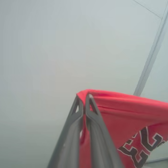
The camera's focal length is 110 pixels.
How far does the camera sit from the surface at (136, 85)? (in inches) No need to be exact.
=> 25
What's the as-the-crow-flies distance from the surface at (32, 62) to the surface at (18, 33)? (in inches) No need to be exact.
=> 4
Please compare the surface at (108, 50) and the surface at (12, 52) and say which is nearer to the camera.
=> surface at (12, 52)
